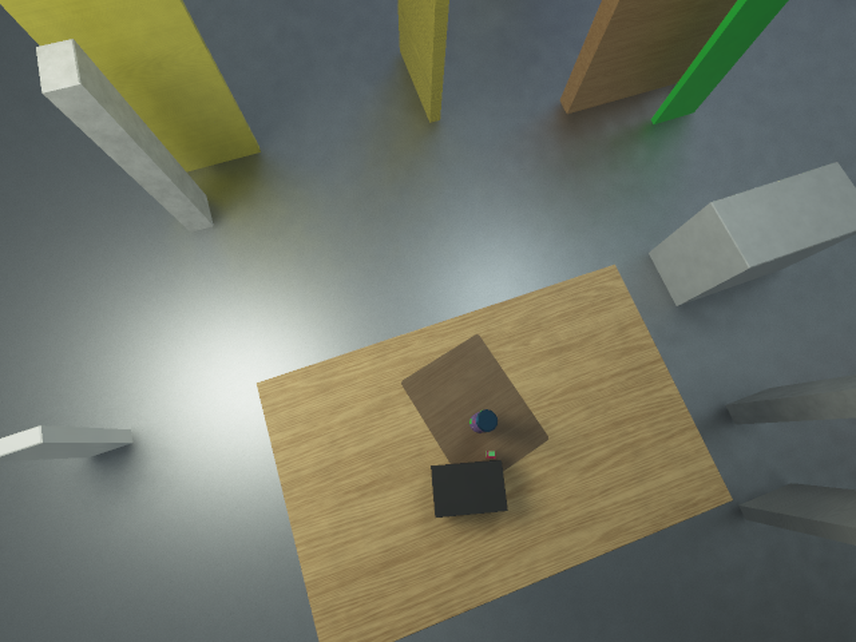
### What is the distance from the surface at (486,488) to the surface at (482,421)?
175 millimeters

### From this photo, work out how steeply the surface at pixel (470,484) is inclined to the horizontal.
0°

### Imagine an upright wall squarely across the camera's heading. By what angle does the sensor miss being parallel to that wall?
74°

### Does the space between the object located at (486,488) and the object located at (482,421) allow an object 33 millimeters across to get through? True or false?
True

